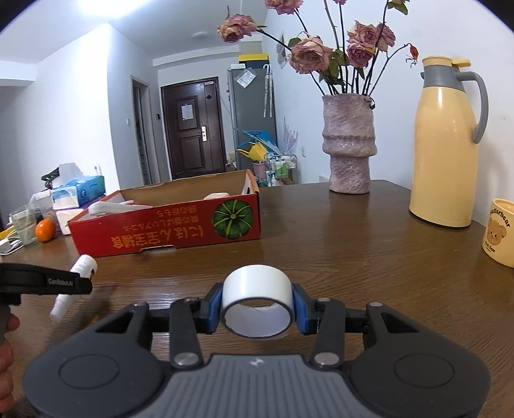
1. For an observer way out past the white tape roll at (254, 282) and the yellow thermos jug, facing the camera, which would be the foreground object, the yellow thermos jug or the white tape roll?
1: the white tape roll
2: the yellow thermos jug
2
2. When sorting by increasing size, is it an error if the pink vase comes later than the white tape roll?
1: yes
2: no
2
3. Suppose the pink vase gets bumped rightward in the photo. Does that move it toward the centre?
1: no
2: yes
1
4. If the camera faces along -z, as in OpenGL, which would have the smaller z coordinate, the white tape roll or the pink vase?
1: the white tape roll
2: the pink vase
2
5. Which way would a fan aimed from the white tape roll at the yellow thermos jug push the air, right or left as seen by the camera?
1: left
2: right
2
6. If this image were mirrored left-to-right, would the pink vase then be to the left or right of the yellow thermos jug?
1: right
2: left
1
